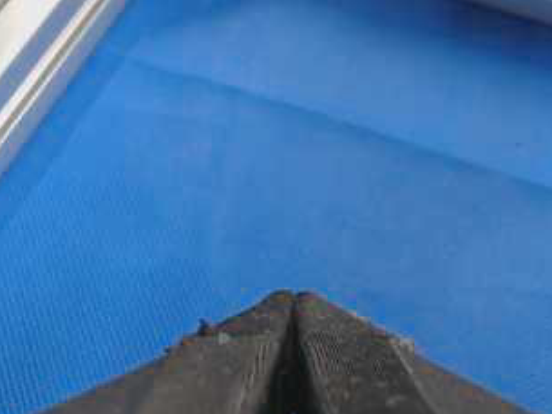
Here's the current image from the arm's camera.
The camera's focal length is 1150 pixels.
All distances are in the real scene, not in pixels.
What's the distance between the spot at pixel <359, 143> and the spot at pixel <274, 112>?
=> 23 mm
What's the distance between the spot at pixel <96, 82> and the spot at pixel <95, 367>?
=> 84 mm
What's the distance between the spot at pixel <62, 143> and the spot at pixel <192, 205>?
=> 36 mm
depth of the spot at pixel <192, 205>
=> 265 mm
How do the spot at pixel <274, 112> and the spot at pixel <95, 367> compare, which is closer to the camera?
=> the spot at pixel <95, 367>
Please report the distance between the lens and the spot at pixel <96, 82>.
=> 289 mm
